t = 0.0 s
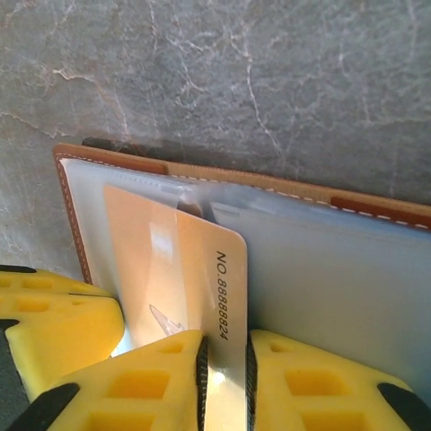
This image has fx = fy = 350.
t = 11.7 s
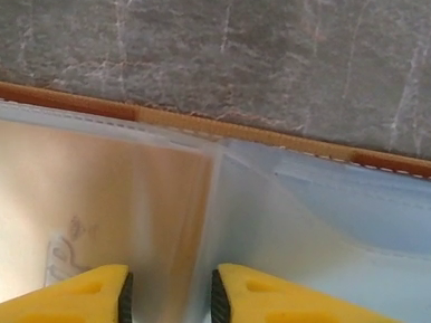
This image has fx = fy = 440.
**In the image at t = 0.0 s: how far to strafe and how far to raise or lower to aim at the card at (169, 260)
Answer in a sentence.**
Move the gripper 0.017 meters to the left and 0.017 meters up.

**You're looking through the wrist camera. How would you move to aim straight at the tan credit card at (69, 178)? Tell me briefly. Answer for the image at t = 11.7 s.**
Approximately 0.022 meters to the left and 0.021 meters up.

